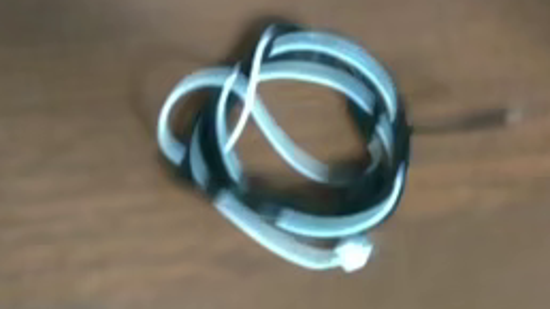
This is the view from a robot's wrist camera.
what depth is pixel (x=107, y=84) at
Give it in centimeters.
35.4 cm
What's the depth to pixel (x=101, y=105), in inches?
13.8 in
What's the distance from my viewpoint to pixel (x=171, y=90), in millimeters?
364 mm
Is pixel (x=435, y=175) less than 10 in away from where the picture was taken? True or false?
false
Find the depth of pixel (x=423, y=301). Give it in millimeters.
379 mm
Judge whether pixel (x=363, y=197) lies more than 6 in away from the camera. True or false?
true
